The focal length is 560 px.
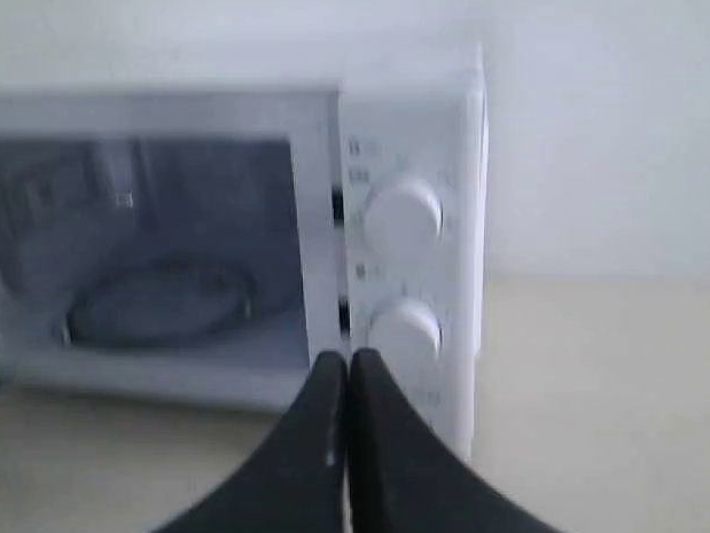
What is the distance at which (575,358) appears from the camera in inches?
21.80

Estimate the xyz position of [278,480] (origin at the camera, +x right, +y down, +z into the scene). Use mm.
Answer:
(-10, 27, 72)

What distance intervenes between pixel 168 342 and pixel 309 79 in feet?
0.872

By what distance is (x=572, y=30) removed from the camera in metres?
0.570

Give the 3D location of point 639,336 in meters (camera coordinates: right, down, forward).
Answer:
(0.288, 0.070, 0.583)

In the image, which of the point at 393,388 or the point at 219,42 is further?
the point at 219,42

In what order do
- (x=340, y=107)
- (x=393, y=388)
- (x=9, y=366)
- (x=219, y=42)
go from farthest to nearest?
1. (x=219, y=42)
2. (x=9, y=366)
3. (x=340, y=107)
4. (x=393, y=388)

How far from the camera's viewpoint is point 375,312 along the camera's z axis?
1.229 feet

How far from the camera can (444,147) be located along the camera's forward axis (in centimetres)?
31.8

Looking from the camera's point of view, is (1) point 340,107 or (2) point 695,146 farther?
(2) point 695,146

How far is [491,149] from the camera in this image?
2.122 ft

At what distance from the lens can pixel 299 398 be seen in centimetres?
9.5

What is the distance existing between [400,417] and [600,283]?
0.668 meters

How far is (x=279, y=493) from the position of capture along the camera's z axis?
0.227 ft

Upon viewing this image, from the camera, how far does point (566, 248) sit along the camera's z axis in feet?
2.249

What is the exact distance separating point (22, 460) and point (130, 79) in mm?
313

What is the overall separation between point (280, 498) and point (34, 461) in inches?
18.93

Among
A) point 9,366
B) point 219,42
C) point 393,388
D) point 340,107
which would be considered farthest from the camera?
point 219,42

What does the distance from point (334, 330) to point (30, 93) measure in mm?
252

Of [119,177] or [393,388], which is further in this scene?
[119,177]

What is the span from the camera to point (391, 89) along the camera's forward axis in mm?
315

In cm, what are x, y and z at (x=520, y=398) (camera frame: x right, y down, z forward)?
(14.4, 11.5, 50.3)

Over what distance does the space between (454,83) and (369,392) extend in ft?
0.848
